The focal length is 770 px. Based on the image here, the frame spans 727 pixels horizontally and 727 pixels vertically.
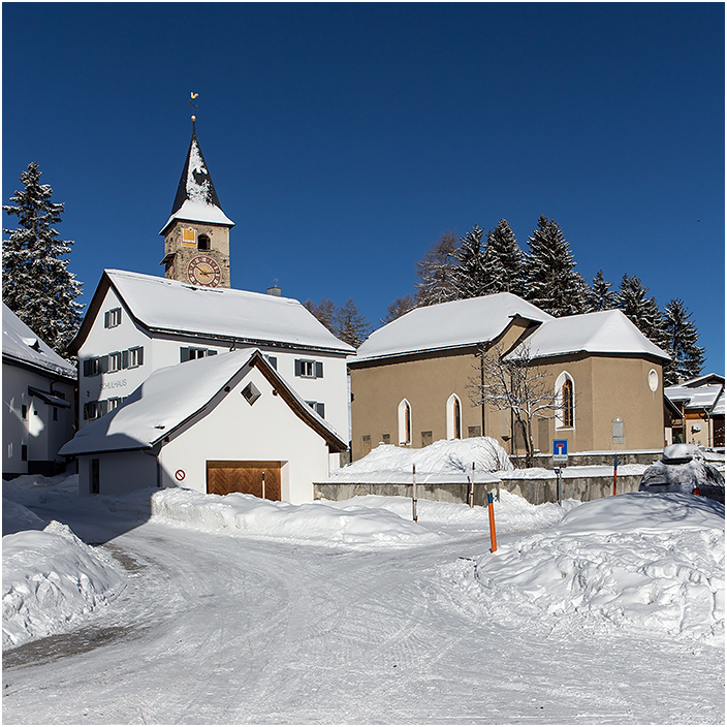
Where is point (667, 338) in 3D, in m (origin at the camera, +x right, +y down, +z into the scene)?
(29.51, -2.46, 74.88)

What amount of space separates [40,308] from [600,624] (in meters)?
52.4

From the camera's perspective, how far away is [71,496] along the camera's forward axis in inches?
1099

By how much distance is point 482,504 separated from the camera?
2453 centimetres

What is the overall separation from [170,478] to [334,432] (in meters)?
6.57

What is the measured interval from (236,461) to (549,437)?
62.8 ft

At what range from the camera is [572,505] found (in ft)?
84.9

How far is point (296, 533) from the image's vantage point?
1772 centimetres

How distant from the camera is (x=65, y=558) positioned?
10703mm

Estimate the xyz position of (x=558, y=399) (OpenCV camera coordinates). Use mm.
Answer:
(9911, 1814, 39281)

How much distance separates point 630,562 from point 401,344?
3758cm

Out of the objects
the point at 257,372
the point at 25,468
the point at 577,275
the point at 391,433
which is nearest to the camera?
the point at 257,372

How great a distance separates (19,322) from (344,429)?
19.7 metres

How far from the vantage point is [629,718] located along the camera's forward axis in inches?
219

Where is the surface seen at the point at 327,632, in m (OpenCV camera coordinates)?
(-0.39, 2.91, 8.34)

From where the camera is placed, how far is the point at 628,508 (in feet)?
40.1

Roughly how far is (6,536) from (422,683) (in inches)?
309

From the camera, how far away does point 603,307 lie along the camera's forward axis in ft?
254

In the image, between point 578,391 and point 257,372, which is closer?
point 257,372

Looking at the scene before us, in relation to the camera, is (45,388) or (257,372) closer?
(257,372)

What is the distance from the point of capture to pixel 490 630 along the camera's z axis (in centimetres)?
843

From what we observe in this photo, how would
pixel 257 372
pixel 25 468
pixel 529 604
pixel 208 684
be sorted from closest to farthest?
pixel 208 684 → pixel 529 604 → pixel 257 372 → pixel 25 468

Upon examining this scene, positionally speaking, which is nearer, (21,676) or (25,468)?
(21,676)
